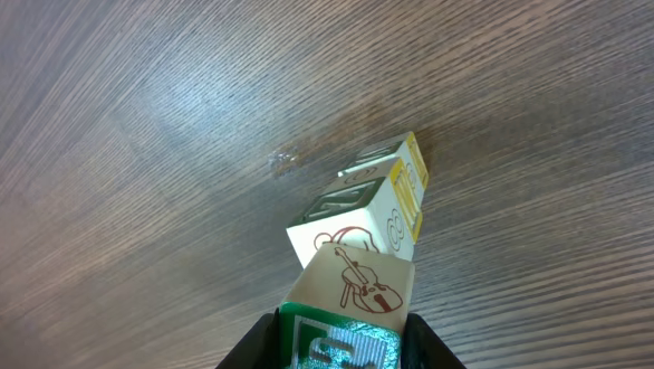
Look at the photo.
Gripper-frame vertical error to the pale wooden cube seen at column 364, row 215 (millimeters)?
Up: 22mm.

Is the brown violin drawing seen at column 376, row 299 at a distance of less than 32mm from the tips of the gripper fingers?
Yes.

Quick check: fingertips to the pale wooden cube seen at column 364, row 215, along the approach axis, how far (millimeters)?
23mm.

